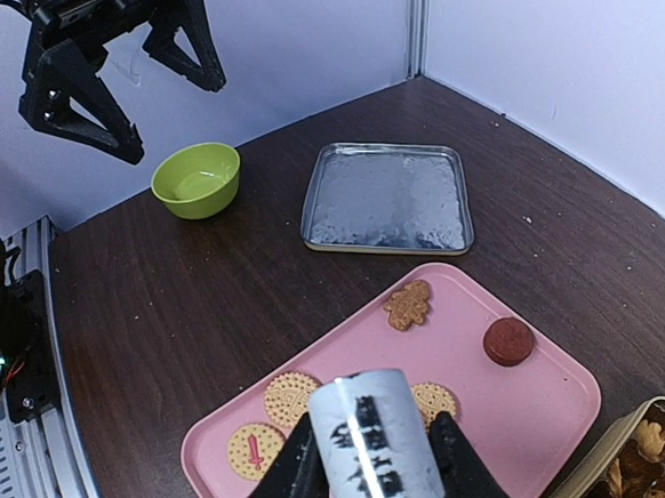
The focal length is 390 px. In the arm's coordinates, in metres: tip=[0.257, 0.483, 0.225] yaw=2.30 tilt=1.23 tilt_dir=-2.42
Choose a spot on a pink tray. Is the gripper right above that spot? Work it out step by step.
Pink tray: at (527, 415)
Where the gripper would land: (377, 428)
Error right in the picture ~ 0.125 m
Error up in the picture ~ 0.062 m
Picture right, in the arm's axes = (cos(yaw), sin(yaw)) = (cos(2.30), sin(2.30)) = (-0.666, 0.746)
Picture up, in the arm's axes = (-sin(yaw), cos(yaw)) = (-0.746, -0.666)
Move = error right * picture right + error up * picture up = 0.125 * (-0.666, 0.746) + 0.062 * (-0.746, -0.666) = (-0.130, 0.052) m
New position = tip + move = (0.257, 0.483) + (-0.130, 0.052) = (0.127, 0.535) m
Distance to move = sqrt((-0.130)**2 + 0.052**2) = 0.140 m
Lined up (within 0.02 m)? 0.140 >= 0.02, so no
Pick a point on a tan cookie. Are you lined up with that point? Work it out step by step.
Tan cookie: at (255, 446)
Where the gripper would land: (377, 428)
Error right in the picture ~ -0.094 m
Error up in the picture ~ 0.039 m (as if seen from straight overhead; perspective puts the point's pixel below the landing spot)
Picture right, in the arm's axes = (cos(yaw), sin(yaw)) = (cos(2.30), sin(2.30)) = (-0.666, 0.746)
Picture up, in the arm's axes = (-sin(yaw), cos(yaw)) = (-0.746, -0.666)
Move = error right * picture right + error up * picture up = -0.094 * (-0.666, 0.746) + 0.039 * (-0.746, -0.666) = (0.034, -0.096) m
New position = tip + move = (0.257, 0.483) + (0.034, -0.096) = (0.291, 0.387) m
Distance to move = sqrt(0.034**2 + (-0.096)**2) = 0.102 m
Lined up (within 0.02 m)? 0.102 >= 0.02, so no
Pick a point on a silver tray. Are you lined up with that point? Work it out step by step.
Silver tray: at (379, 198)
Where the gripper would land: (377, 428)
Error right in the picture ~ 0.007 m
Error up in the picture ~ 0.323 m
Picture right, in the arm's axes = (cos(yaw), sin(yaw)) = (cos(2.30), sin(2.30)) = (-0.666, 0.746)
Picture up, in the arm's axes = (-sin(yaw), cos(yaw)) = (-0.746, -0.666)
Move = error right * picture right + error up * picture up = 0.007 * (-0.666, 0.746) + 0.323 * (-0.746, -0.666) = (-0.246, -0.210) m
New position = tip + move = (0.257, 0.483) + (-0.246, -0.210) = (0.011, 0.273) m
Distance to move = sqrt((-0.246)**2 + (-0.210)**2) = 0.323 m
Lined up (within 0.02 m)? 0.323 >= 0.02, so no
